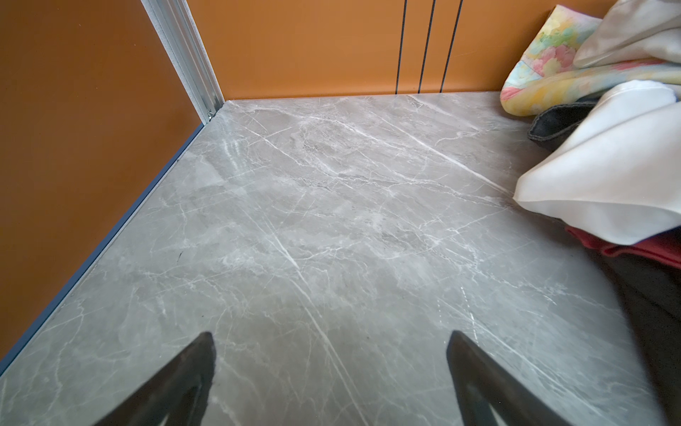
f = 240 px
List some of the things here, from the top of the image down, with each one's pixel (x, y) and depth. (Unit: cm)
- yellow floral cloth: [545, 76], 29.4 cm
- black cloth: [549, 129], 23.1 cm

